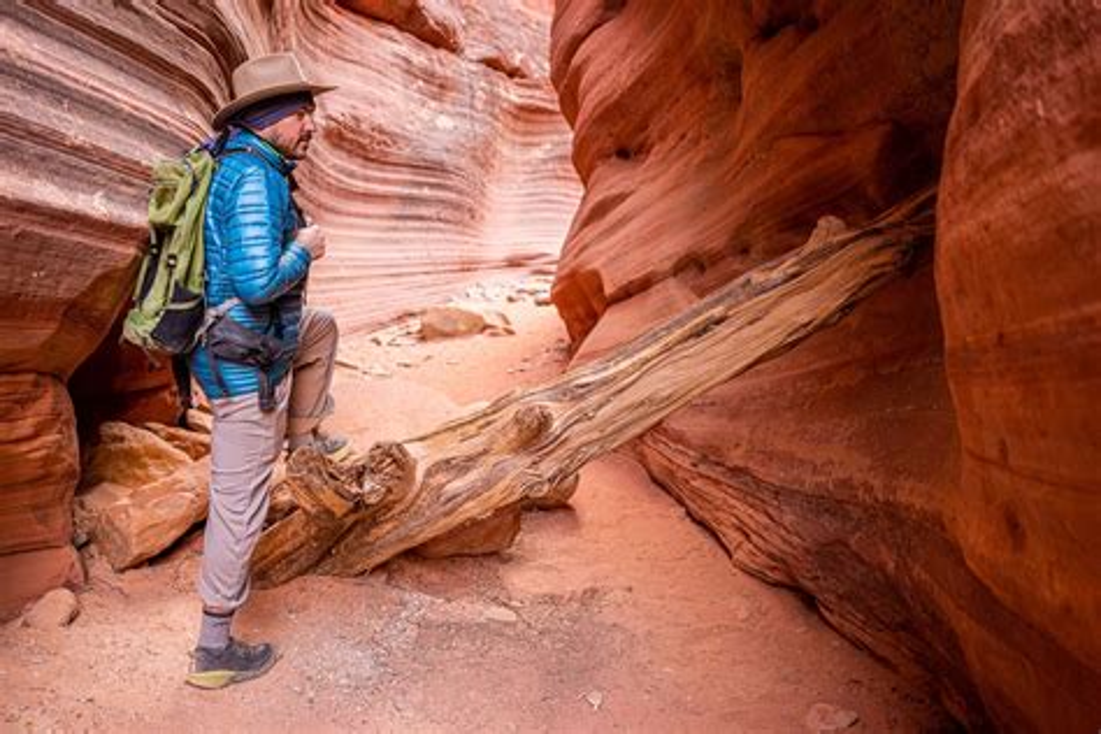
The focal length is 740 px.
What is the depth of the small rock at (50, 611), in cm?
316.0
